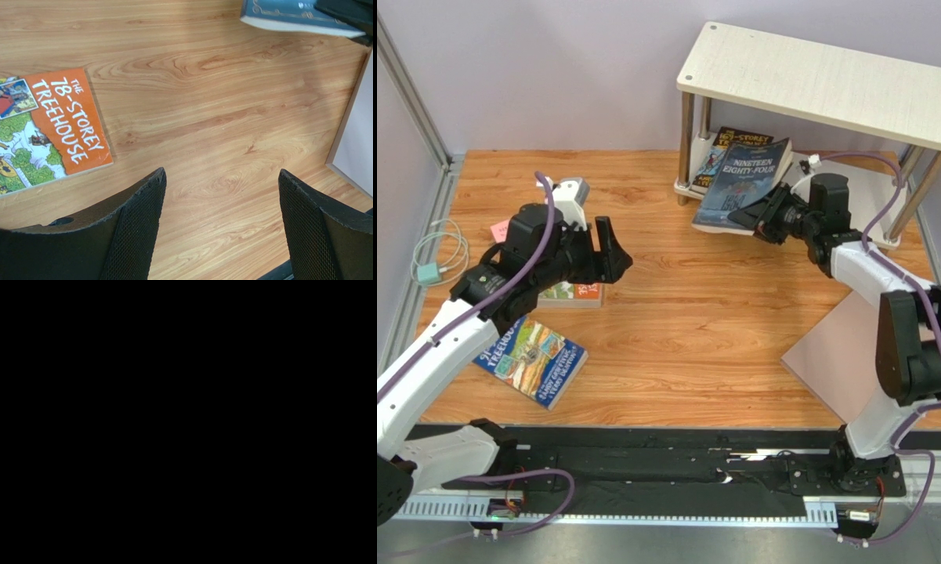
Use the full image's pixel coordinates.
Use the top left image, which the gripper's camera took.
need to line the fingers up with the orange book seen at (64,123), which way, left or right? left
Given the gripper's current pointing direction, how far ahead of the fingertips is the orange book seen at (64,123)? ~128 millimetres
